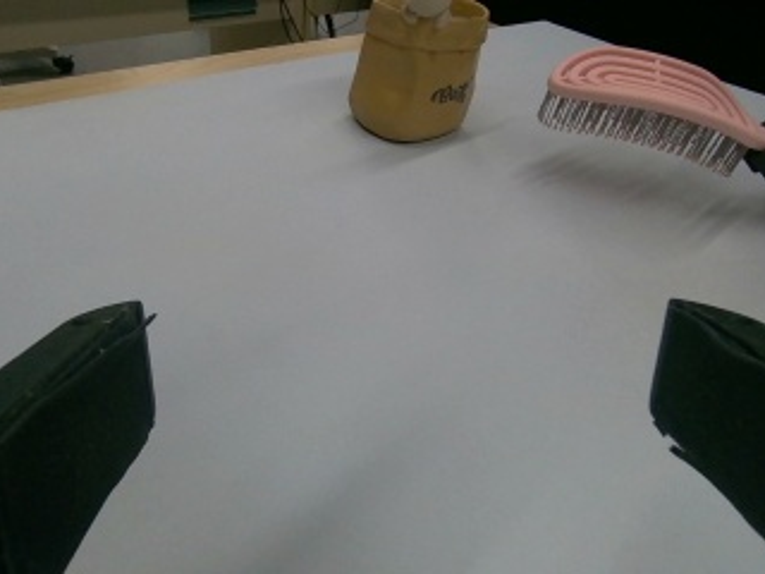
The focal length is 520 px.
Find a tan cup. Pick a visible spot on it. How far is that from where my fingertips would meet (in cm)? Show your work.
Where the fingertips would meet: pixel (391, 321), depth ≈ 11.4 cm
Tan cup: pixel (419, 65), depth ≈ 31.2 cm
Forward = object depth − fingertip depth = 31.2 − 11.4 = 19.8 cm
Right of the fingertips ≈ 3.4 cm
Down from the fingertips ≈ -14.1 cm
Straight-line distance = √(forward² + right² + down²) = √(19.8² + 3.4² + (-14.1)²) = 24.5 cm
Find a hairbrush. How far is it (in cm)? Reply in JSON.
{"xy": [641, 101], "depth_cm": 28.0}
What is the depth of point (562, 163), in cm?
35.0
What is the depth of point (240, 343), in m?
0.20
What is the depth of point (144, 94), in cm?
36.8
